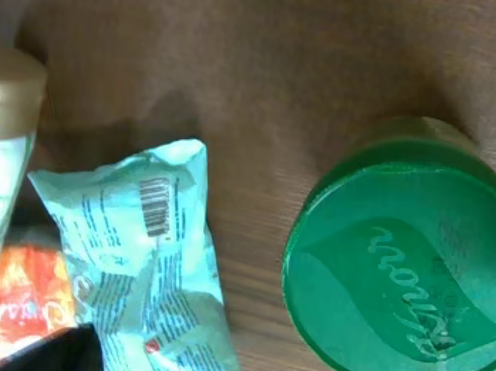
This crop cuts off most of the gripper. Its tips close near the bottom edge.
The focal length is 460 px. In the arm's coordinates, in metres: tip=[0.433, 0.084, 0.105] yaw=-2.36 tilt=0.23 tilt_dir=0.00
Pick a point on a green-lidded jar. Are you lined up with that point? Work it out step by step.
Green-lidded jar: pixel (414, 266)
Going straight down, the gripper lands at: (334, 292)
Gap right in the picture ≈ 0.020 m
Gap up in the picture ≈ 0.009 m
Picture right, in the arm's axes = (cos(yaw), sin(yaw)) = (cos(-2.36), sin(-2.36)) = (-0.710, -0.704)
Picture up, in the arm's axes = (-sin(yaw), cos(yaw)) = (0.704, -0.710)
Move = gap right · picture right + gap up · picture up = 0.020 · (-0.710, -0.704) + 0.009 · (0.704, -0.710) = (-0.008, -0.020) m
New position = tip + move = (0.433, 0.084) + (-0.008, -0.020) = (0.425, 0.064) m
Length of the move = √((-0.008)² + (-0.020)²) = 0.022 m
Lined up (within 0.02 m)? 0.022 ≥ 0.02, so no
